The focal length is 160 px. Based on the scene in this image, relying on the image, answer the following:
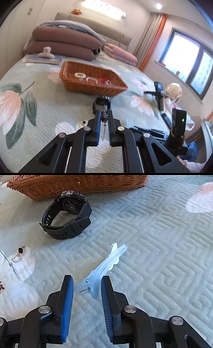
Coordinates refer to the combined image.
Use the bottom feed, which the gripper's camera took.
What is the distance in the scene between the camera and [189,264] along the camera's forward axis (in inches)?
5.83

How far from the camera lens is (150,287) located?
14.4 cm

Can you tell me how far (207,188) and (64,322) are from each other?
0.285 m

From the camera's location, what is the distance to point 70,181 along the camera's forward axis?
22.8 cm

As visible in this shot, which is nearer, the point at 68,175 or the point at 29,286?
the point at 29,286

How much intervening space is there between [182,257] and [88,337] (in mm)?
123

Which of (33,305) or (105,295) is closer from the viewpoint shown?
(105,295)

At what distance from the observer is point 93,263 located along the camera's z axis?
0.172 m

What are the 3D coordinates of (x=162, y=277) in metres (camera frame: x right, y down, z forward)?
(0.056, 0.017, 0.147)

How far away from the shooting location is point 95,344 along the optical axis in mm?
124

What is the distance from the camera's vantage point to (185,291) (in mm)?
134

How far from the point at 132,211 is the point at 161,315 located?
0.145m

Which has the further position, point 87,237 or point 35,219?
point 35,219

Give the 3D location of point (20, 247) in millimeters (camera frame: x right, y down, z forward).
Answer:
(-129, -18, 210)

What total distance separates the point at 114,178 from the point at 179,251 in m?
0.147

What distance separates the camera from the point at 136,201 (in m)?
0.222

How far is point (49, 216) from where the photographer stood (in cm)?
21.0

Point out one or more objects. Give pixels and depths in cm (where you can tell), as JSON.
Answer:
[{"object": "small pendant earring", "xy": [18, 255], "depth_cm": 20.5}, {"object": "pale blue hair clip", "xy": [105, 264], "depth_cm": 13.9}, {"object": "black watch", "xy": [66, 218]}]
